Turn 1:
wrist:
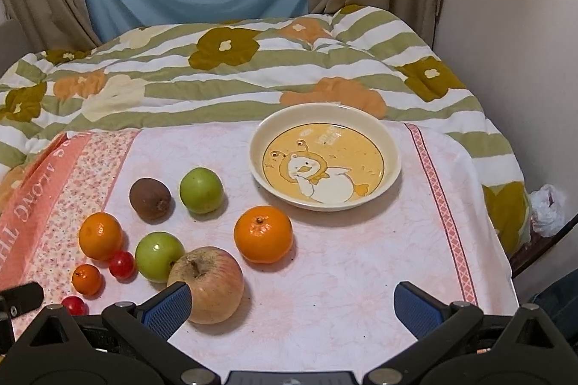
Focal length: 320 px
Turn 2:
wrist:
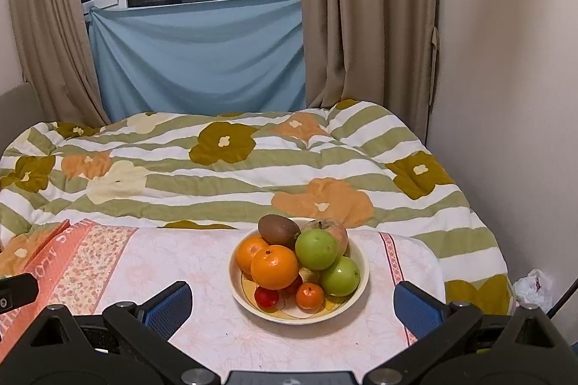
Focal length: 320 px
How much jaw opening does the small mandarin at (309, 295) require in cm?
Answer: ~3.8 centimetres
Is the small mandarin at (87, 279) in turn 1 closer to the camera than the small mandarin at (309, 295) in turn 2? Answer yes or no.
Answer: Yes
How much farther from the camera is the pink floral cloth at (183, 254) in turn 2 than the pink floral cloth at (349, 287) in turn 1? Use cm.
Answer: 18.1 centimetres
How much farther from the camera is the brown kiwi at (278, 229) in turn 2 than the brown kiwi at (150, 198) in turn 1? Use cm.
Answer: 7.3 centimetres
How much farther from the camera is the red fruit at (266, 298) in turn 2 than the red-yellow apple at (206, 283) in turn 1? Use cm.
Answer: 14.2 centimetres
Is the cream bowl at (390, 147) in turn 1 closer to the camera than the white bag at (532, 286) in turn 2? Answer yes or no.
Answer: Yes
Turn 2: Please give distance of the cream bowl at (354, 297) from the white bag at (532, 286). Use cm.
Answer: ~68.9 centimetres
